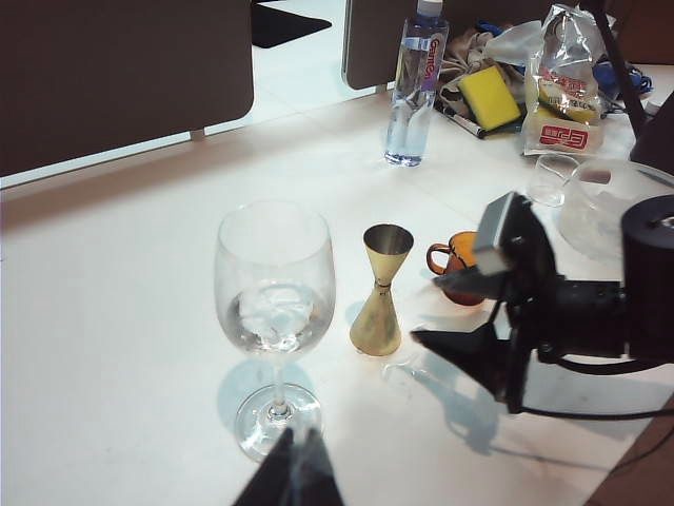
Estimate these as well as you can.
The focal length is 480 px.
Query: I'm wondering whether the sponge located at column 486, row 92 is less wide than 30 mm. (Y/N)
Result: N.
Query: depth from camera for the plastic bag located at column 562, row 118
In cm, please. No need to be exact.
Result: The camera sees the plastic bag located at column 562, row 118 at a depth of 79 cm.
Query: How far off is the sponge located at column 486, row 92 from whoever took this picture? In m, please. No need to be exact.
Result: The sponge located at column 486, row 92 sits 0.85 m from the camera.
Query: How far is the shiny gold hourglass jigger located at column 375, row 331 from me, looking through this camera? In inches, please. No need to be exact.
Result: In this image, the depth of the shiny gold hourglass jigger located at column 375, row 331 is roughly 18 in.
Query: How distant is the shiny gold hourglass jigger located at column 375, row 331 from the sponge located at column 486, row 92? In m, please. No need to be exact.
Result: The actual distance between the sponge located at column 486, row 92 and the shiny gold hourglass jigger located at column 375, row 331 is close to 0.58 m.
